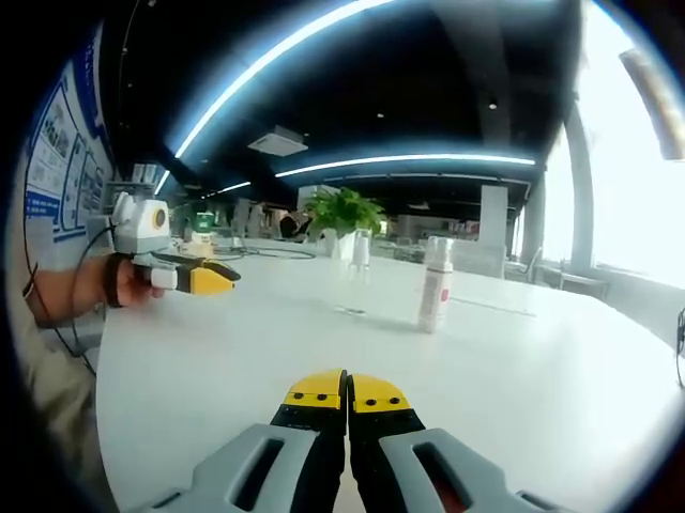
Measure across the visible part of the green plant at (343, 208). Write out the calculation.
Actual span ≈ 19.5 cm
Endpoints: (342, 188), (346, 233)
Span in pixels = √((346 − 342)² + (233 − 188)²) = 45 px
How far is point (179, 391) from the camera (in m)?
0.10
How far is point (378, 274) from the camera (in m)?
0.71
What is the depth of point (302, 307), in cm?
33.1
